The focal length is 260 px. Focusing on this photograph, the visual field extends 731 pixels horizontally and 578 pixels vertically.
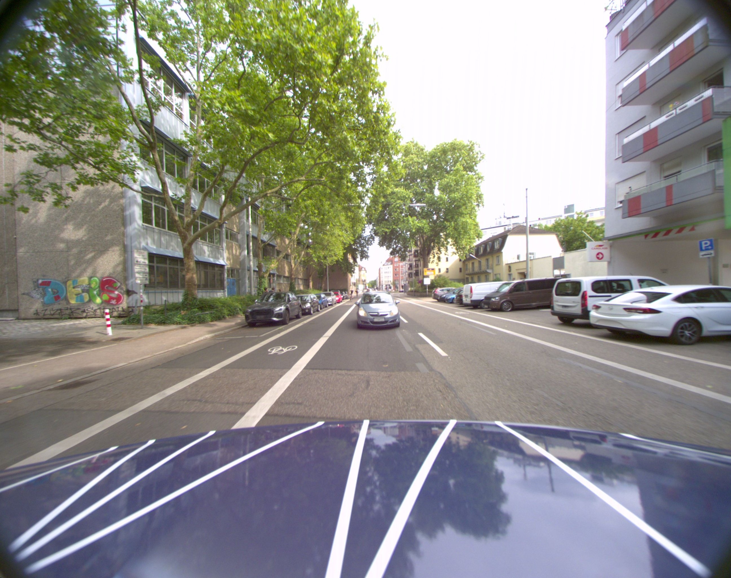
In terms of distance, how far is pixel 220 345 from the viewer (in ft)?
28.9

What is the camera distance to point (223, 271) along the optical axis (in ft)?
75.1

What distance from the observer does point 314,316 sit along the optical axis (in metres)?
17.1

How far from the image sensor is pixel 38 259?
46.2 feet

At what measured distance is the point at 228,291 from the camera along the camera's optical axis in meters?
24.7

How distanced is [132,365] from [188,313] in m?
7.15

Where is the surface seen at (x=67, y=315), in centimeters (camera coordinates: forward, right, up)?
(1415, -1652, -128)

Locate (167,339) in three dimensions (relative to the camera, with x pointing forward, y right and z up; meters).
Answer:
(9.46, -7.36, -1.75)

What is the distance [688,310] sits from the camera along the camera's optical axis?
6.43m

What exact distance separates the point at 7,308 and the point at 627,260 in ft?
116

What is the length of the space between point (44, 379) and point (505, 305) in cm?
1860

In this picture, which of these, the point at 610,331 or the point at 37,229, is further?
the point at 37,229

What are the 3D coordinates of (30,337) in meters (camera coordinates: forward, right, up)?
(9.68, -12.70, -1.70)

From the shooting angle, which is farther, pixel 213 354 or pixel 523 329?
pixel 523 329

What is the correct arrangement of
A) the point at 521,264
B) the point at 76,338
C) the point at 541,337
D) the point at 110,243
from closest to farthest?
the point at 541,337 < the point at 76,338 < the point at 110,243 < the point at 521,264

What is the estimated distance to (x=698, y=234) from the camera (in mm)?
12745

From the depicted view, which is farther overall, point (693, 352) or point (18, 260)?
point (18, 260)

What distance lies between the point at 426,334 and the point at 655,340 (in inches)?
229

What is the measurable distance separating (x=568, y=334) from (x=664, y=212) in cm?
901

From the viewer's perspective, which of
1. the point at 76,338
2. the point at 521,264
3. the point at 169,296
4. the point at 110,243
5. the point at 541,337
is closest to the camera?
the point at 541,337

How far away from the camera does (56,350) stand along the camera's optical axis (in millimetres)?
7741

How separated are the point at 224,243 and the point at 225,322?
12024 millimetres

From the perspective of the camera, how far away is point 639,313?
6.61m
